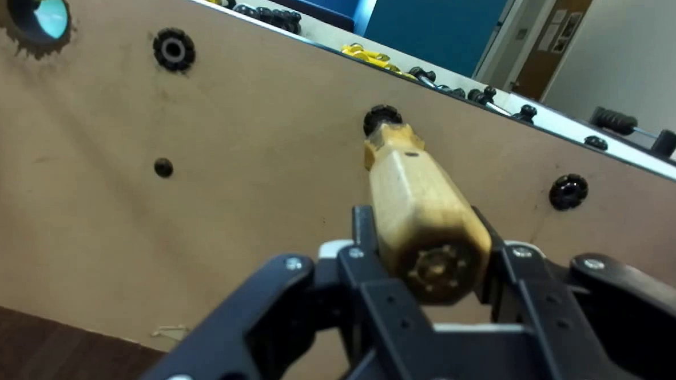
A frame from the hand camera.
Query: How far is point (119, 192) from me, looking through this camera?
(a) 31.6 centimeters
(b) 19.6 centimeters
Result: a
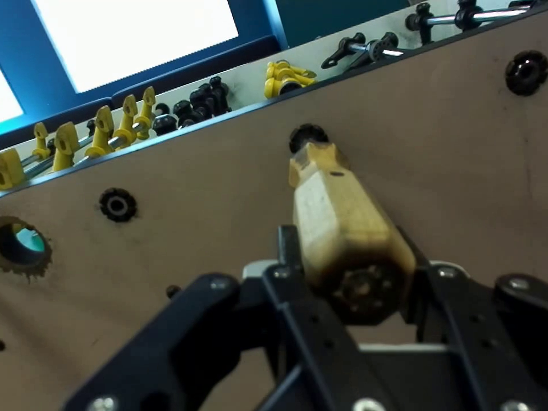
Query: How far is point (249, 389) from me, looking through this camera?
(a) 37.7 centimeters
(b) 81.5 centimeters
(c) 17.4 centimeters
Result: a
